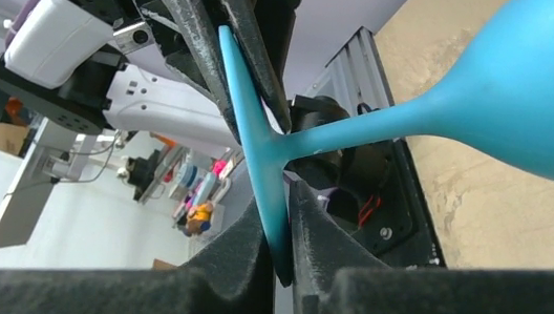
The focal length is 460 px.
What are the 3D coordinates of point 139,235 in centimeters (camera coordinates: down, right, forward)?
(51.6, -90.5, 303.8)

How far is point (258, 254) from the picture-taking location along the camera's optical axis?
87 mm

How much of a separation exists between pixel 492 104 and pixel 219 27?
0.252ft

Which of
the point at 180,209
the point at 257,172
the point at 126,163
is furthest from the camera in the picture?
the point at 126,163

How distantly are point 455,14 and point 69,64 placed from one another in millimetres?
450

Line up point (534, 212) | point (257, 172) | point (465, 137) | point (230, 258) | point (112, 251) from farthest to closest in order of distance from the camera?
point (112, 251) > point (534, 212) > point (465, 137) > point (257, 172) > point (230, 258)

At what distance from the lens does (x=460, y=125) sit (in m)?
0.13

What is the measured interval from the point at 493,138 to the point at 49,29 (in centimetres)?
34.2

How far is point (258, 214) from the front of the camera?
0.11m

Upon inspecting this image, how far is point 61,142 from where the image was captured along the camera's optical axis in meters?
1.13

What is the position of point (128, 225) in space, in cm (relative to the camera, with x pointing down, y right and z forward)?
(44.7, -97.3, 303.3)

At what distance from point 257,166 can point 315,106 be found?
0.39 metres

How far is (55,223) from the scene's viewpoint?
280.3 centimetres

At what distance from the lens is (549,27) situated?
0.11 m

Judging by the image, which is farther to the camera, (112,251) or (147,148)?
(112,251)

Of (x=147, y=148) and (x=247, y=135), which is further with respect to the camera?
(x=147, y=148)

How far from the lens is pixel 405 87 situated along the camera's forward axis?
595 millimetres

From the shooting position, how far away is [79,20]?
1.071ft

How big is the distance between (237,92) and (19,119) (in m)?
3.40

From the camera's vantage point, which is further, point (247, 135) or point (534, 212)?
point (534, 212)

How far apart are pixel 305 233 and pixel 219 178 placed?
89.3cm

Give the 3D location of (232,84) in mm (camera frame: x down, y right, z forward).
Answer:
(-18, -11, 110)

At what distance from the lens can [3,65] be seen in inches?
16.87
